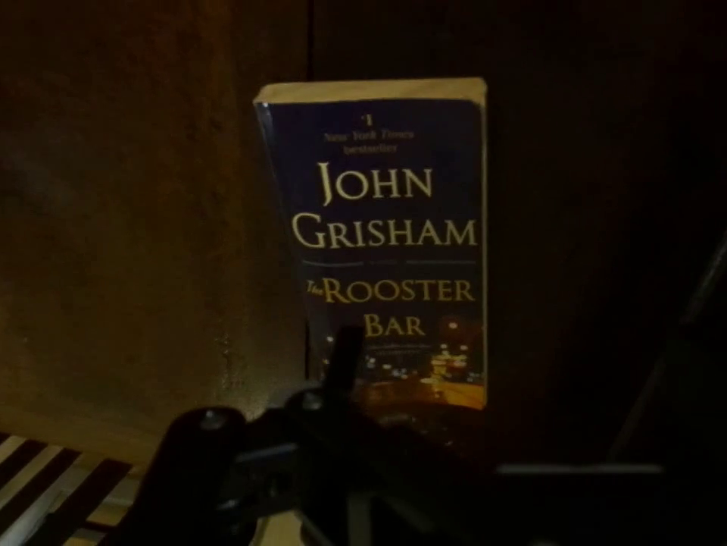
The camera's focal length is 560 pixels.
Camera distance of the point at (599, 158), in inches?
10.5

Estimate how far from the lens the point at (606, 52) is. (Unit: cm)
23.8

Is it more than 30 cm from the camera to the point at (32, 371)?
yes

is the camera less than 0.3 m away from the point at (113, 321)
no

